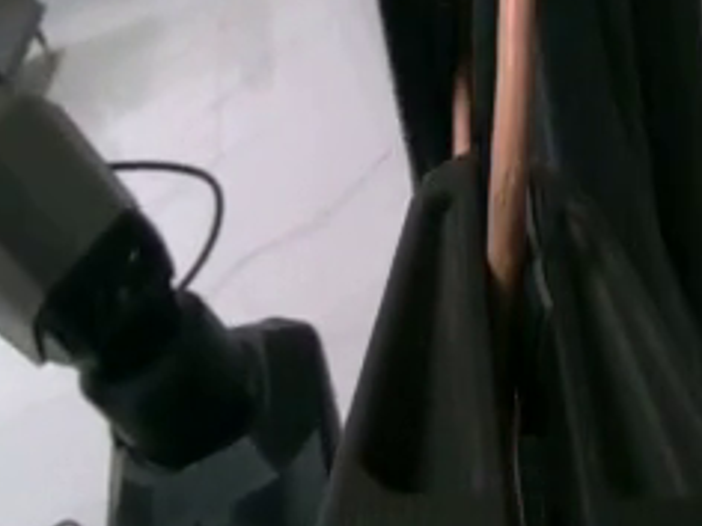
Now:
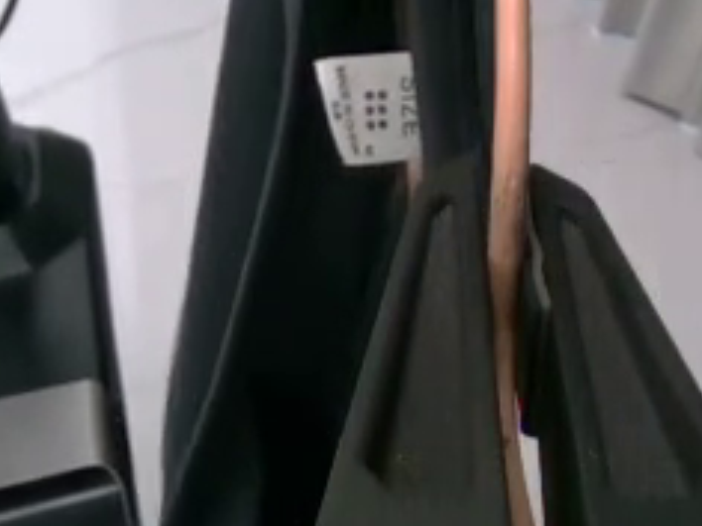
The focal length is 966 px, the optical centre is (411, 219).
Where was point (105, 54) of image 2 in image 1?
[377, 158]
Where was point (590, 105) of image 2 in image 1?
out of view
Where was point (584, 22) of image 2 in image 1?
out of view
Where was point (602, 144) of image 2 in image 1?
out of view
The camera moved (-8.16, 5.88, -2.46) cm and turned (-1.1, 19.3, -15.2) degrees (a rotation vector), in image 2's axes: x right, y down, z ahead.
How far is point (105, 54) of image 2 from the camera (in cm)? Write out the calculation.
Same point in image 1: (377, 158)
Lens distortion: small
With the camera's turn undone = (377, 158) rotated by (1.1, -19.3, 15.2) degrees = (60, 82)
Shift in x = 60 - 105 = -45 px
Pixels from centre = 60 - 411 = -351 px
Depth = (focal length * move right - pixels from centre * move ahead) / shift = (966 * (-8.16) - (-351) * (-2.46)) / (-45) = (-7882.56 - 863.46) / (-45) = -8746.02 / (-45) = 194.4 cm
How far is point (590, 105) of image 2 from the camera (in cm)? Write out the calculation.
Same point in image 1: out of view, so can't triangulate
Depth: about 207.2 cm
